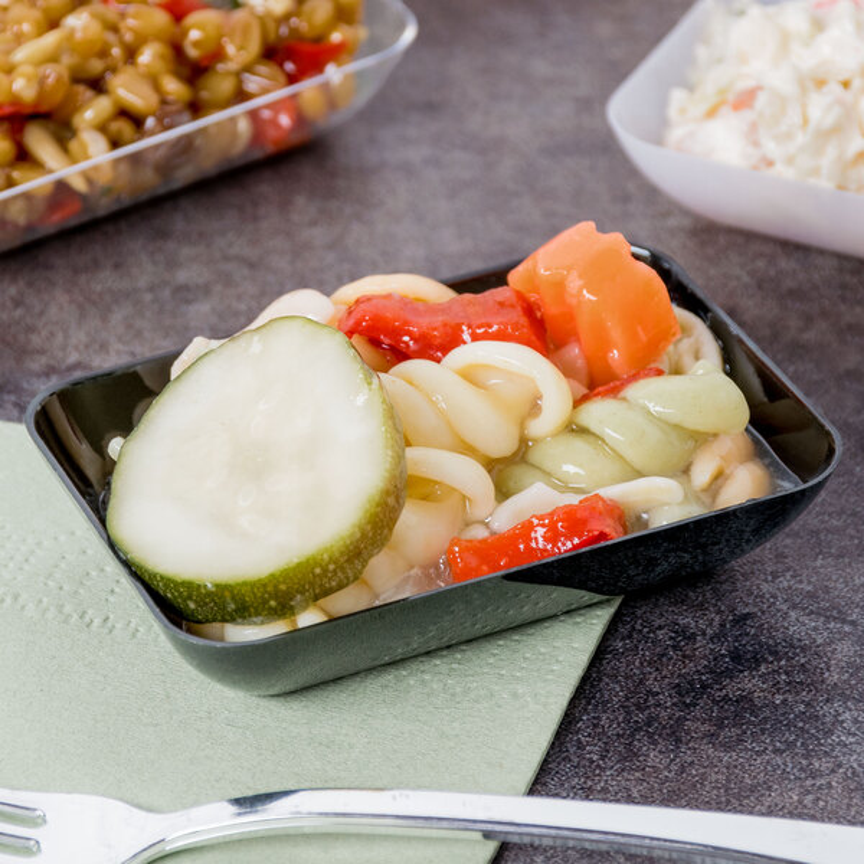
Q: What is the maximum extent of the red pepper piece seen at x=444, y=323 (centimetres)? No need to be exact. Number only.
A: 3
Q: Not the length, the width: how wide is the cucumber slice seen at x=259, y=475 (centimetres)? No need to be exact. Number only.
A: 4
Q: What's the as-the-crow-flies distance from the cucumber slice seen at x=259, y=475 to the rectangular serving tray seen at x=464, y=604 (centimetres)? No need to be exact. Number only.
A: 3
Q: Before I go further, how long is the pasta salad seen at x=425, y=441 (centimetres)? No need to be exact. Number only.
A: 8
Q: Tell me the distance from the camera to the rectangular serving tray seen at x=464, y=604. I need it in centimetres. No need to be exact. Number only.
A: 24
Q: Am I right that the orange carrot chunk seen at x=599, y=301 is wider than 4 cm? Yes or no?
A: No.
